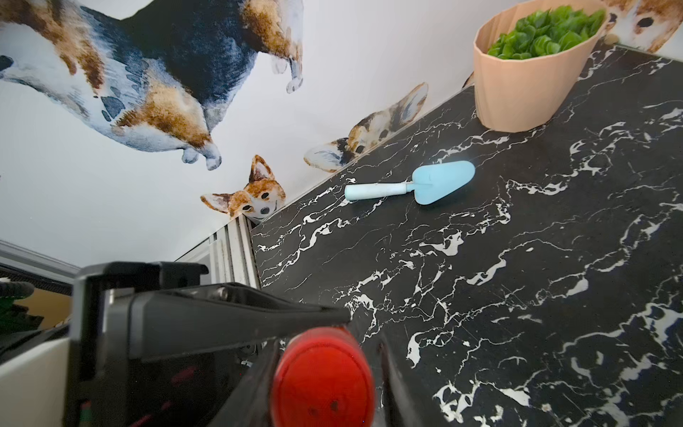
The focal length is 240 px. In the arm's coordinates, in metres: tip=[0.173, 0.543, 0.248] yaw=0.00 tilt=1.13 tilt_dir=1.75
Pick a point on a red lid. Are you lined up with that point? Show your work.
Red lid: pixel (321, 384)
Going straight down, the gripper lands at: (333, 352)
Gap right in the image ≈ 0.001 m
Gap up in the image ≈ -0.011 m
Image right, in the arm's axes = (cos(yaw), sin(yaw)) = (cos(0.00), sin(0.00)) = (1.000, 0.000)
Image up, in the arm's axes = (-sin(yaw), cos(yaw)) = (0.000, 1.000)
Move = gap right · image right + gap up · image up = 0.001 · (1.000, 0.000) + (-0.011) · (0.000, 1.000) = (0.001, -0.011) m
New position = tip + move = (0.173, 0.543) + (0.001, -0.011) = (0.174, 0.532) m
Distance to move = √(0.001² + (-0.011)²) = 0.011 m
Lined up (within 0.02 m)? 0.011 < 0.02, so yes
